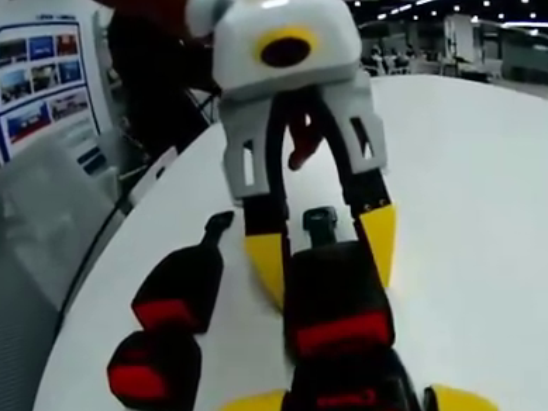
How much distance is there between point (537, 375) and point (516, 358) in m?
0.015

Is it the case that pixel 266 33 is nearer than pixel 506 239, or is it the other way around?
pixel 266 33

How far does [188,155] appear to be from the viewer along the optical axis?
644 mm

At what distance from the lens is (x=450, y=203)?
0.231 metres

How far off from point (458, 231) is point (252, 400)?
18.9 cm

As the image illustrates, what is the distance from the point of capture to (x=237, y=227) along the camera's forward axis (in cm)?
28.2

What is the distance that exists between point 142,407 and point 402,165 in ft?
1.106

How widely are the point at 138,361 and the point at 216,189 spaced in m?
0.282

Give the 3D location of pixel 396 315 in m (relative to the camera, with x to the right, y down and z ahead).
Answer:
(0.066, 0.060, 0.145)

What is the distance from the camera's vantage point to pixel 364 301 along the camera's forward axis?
0.122 meters

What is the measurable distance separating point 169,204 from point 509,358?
1.324ft

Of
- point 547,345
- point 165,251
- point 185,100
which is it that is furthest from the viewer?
point 185,100

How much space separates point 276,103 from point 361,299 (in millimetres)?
121

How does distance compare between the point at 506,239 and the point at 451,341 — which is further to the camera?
the point at 506,239

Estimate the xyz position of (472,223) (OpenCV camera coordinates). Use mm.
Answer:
(155, 9, 199)

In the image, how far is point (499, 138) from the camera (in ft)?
1.191

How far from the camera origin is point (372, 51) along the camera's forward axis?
5604 mm

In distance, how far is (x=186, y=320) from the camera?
0.537 ft

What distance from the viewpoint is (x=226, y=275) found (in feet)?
0.727

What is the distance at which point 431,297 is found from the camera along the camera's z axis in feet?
0.486

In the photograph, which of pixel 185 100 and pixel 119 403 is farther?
pixel 185 100

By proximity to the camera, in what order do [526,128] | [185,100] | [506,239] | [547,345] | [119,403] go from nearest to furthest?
[547,345] → [119,403] → [506,239] → [526,128] → [185,100]

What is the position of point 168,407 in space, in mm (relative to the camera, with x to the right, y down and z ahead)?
(-60, 95, 119)
